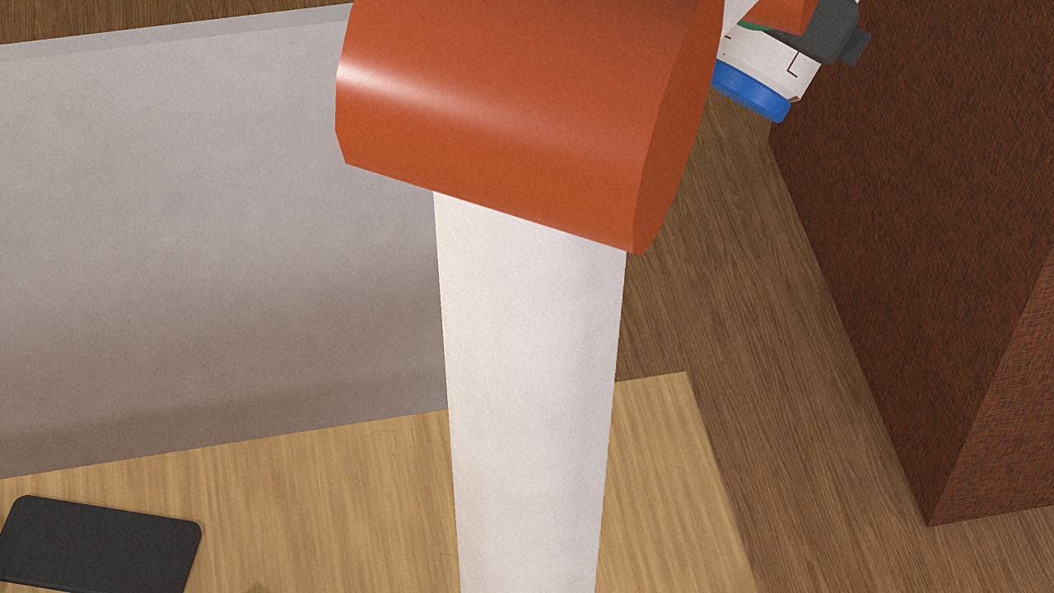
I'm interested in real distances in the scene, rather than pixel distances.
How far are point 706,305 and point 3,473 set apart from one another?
0.988 meters

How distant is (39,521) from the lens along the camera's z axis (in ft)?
3.895

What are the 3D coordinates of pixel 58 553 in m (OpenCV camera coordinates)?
(-0.347, 0.191, 1.171)

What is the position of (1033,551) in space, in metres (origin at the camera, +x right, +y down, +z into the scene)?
(0.638, 0.321, 1.988)

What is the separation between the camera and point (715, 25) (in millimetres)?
457

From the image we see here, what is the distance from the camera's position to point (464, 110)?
422 mm

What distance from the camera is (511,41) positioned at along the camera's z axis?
1.366 feet

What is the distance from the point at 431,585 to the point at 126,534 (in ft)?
0.761

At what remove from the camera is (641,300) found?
2.221m

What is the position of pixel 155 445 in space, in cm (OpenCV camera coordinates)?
(-39.8, 15.9, 169.2)

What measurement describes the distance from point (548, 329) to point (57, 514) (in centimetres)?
78.9

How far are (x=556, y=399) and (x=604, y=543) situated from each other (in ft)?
2.209

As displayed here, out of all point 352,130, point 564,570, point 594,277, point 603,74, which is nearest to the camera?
point 603,74

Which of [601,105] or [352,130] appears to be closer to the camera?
[601,105]

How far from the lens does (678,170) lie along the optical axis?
18.63 inches

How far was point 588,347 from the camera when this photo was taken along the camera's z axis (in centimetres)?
52.6

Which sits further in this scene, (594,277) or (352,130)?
(594,277)

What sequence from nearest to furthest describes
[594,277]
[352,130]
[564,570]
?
[352,130], [594,277], [564,570]

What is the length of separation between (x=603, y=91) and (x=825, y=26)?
1.657 ft

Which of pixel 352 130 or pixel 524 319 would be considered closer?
pixel 352 130

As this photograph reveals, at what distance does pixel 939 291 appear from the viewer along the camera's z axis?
1855 mm

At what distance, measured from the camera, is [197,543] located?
1181 millimetres

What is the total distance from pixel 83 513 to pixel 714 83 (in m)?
0.574
